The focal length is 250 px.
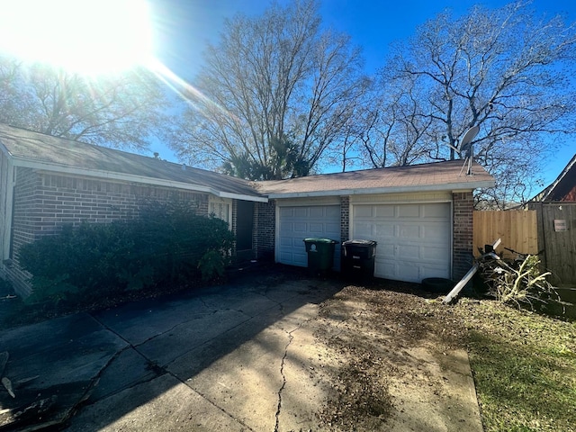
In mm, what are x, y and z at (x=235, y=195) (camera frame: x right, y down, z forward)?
(-1631, -627, 7785)

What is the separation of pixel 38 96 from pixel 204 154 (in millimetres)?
10226

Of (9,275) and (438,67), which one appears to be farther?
(438,67)

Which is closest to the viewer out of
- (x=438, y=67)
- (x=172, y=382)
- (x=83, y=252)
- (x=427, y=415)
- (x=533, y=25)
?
(x=427, y=415)

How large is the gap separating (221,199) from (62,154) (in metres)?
4.19

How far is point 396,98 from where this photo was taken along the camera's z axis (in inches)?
711

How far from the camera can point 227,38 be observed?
57.3 feet

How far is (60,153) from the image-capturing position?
5.54 meters

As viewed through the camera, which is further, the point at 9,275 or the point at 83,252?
the point at 9,275

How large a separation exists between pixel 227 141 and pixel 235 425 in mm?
19845

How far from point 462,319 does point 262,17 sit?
814 inches

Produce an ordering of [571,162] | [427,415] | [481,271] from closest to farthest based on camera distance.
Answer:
[427,415] → [481,271] → [571,162]

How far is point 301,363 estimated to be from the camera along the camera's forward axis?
9.65ft

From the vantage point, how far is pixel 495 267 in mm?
5266

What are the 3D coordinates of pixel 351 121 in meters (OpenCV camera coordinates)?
(4.92, -7.29, 19.47)

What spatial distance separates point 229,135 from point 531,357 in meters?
20.1

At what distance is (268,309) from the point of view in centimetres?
471

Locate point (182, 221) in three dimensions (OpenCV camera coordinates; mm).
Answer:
(-2701, 149, 6418)

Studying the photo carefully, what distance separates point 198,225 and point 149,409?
473cm

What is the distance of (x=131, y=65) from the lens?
15312 millimetres

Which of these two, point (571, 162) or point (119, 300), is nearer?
point (119, 300)

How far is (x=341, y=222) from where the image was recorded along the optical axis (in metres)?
7.65

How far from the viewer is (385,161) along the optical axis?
787 inches
